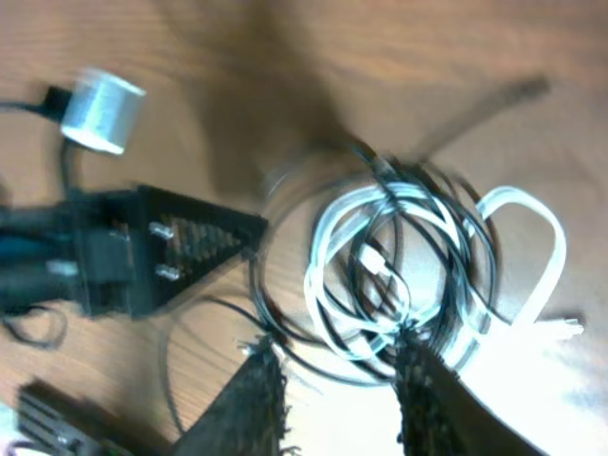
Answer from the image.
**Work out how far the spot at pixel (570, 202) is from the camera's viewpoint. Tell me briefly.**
24.2 cm.

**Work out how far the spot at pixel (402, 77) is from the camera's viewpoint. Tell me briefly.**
29.0 cm.

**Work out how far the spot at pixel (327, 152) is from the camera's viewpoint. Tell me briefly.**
32.4 cm.

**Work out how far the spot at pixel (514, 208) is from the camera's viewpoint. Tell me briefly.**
25.8 cm.

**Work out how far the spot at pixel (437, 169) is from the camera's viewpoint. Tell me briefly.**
28.1 cm.

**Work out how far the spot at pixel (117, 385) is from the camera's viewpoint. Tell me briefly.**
48.0 cm.

